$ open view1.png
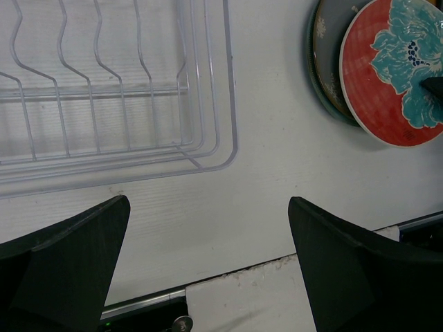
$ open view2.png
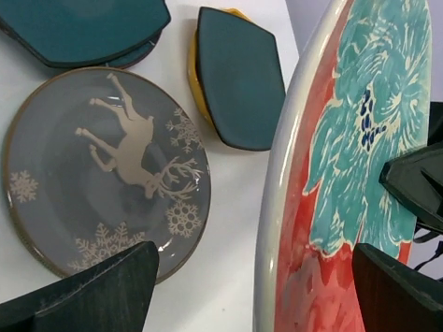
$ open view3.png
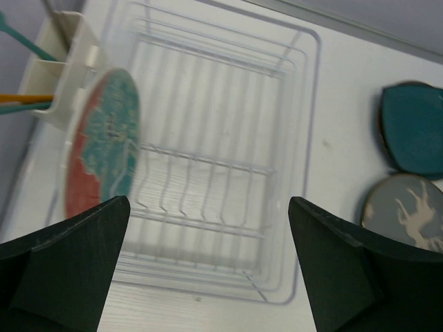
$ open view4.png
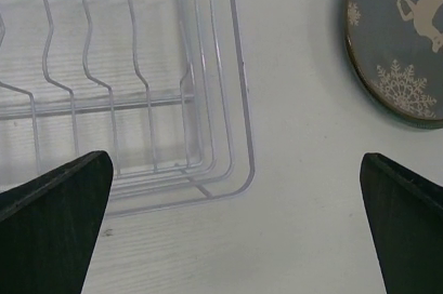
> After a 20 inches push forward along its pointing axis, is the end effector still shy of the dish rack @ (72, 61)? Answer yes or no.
No.
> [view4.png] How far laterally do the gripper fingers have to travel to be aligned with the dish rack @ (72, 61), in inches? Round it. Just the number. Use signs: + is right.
-6
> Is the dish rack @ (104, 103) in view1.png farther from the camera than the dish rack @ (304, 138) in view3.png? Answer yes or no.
No.
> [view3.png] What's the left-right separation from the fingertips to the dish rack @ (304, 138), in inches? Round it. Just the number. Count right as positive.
6
